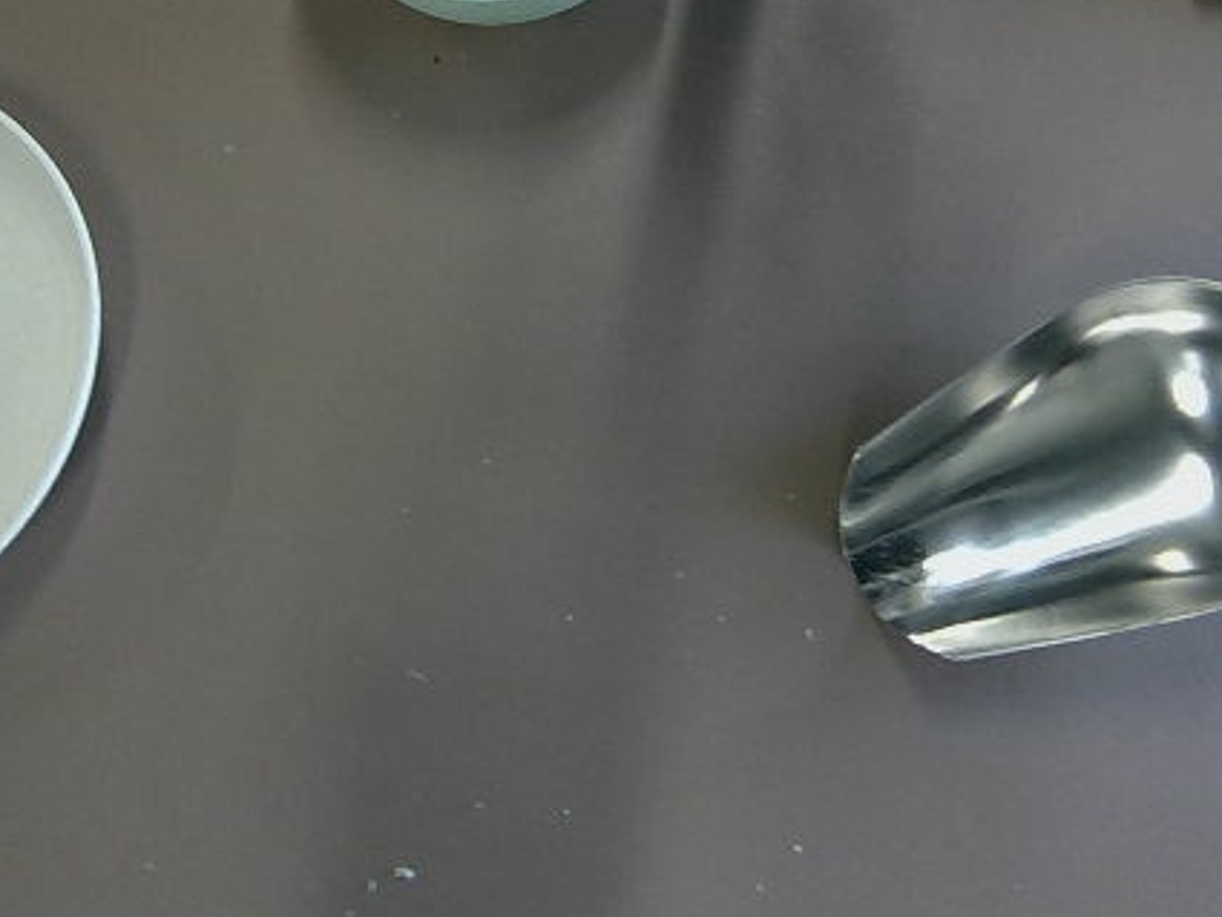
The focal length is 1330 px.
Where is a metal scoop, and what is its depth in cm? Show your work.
Pixel: (1142, 461)
Edges: (1140, 284), (1208, 610)
Apparent size = √((1208 − 1140)² + (610 − 284)²) = 333 px
Physical size ≈ 9.7 cm
Distance = focal length × physical size ÷ apparent size = 1330 × 9.7 ÷ 333 = 38.7 cm
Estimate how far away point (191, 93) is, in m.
0.483
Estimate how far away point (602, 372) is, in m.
0.446
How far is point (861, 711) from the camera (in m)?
0.412
